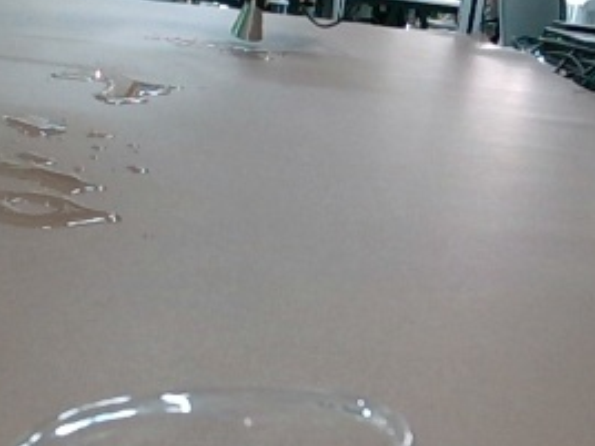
(1) Estimate the camera's range to the spot at pixel column 251, row 63. (Unit: inches) Format: JSON
Solution: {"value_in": 37.6}
(2) distance from camera to the spot at pixel column 176, row 69, in inches? Format: JSON
Solution: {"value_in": 33.6}
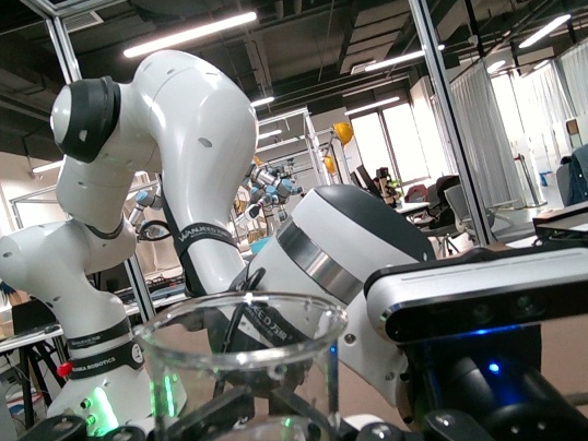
(3) Estimate the camera's range to the spot at pixel column 460, row 371. (Unit: inches) Format: JSON
Solution: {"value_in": 7.0}
(4) distance from camera to the spot at pixel column 90, row 289, in inches? Format: JSON
Solution: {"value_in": 28.9}
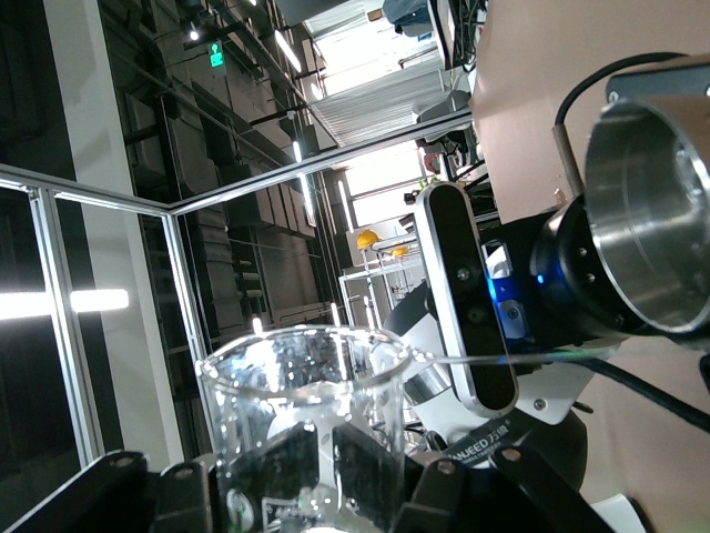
(5) Estimate the camera's range to the spot at pixel column 407, row 509. (Unit: inches) Format: JSON
Solution: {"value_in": 3.6}
(6) distance from camera to the spot at pixel column 690, row 231, in inches? Format: JSON
Solution: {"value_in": 5.0}
